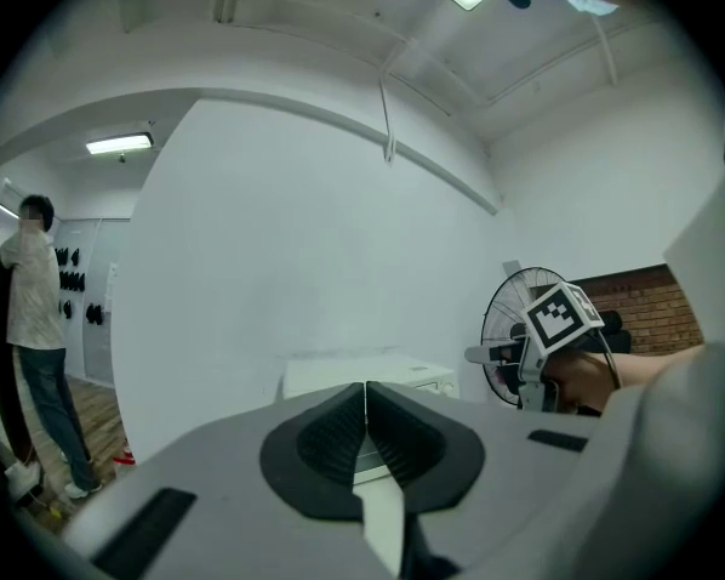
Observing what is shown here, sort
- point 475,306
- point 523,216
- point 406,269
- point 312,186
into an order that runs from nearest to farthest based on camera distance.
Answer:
point 312,186
point 406,269
point 475,306
point 523,216

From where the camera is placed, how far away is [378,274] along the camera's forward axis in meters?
0.748

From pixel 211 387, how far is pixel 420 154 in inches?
58.52

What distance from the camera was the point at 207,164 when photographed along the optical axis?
47.0 cm

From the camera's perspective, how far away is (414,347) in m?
0.788

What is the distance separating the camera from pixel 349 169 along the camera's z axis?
0.750 metres

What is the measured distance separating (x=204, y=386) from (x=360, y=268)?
2.213 ft

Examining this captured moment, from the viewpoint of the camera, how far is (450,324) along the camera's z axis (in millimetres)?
925

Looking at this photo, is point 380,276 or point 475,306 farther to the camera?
point 475,306

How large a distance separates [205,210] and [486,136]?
8.633 ft

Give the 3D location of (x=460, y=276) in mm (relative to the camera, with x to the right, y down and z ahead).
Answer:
(583, -83, 1020)

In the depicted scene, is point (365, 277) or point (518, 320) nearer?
point (365, 277)

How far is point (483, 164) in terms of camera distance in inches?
56.94

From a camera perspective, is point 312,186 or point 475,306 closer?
point 312,186

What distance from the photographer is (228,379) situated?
45.2 cm

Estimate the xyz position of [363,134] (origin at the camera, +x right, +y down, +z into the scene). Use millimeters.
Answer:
(6, -844, 811)

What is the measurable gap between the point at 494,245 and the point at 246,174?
5.684 feet

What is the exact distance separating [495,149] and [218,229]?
8.564 feet

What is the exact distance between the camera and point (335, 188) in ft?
2.306

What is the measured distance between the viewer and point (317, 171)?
0.672m

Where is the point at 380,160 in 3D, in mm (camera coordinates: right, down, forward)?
(95, -685, 848)

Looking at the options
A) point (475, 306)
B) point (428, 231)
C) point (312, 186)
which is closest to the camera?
point (312, 186)

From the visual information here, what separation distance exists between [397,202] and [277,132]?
646mm
